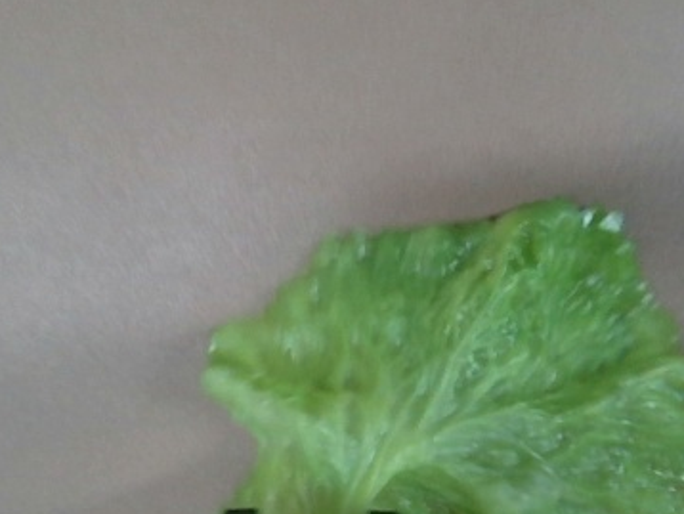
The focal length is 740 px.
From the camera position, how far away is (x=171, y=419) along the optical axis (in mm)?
206

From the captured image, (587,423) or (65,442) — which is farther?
(65,442)

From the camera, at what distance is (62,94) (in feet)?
0.67

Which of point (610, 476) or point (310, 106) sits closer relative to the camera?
point (610, 476)

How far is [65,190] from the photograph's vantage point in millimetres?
206

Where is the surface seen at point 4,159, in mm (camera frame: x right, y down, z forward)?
(-93, -27, 208)

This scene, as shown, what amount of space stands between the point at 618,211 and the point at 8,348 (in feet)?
0.56

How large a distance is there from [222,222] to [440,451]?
0.08 m

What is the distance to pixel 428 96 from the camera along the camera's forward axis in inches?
7.71

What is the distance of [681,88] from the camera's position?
19.0 centimetres

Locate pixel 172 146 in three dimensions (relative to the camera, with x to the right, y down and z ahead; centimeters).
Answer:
(-4.6, -3.0, 20.3)

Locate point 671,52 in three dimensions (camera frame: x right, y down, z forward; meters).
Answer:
(0.084, -0.052, 0.189)

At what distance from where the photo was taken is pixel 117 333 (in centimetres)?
20.7

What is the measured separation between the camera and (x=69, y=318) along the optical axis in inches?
8.19

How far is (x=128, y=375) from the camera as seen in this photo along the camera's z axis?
20.7 centimetres

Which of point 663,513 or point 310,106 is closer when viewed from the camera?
point 663,513

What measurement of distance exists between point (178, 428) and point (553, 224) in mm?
115

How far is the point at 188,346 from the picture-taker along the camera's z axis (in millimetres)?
205

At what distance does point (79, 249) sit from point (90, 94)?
4.2 cm

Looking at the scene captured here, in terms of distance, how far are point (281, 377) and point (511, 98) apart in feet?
0.30

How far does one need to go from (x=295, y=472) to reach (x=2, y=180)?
0.12 metres
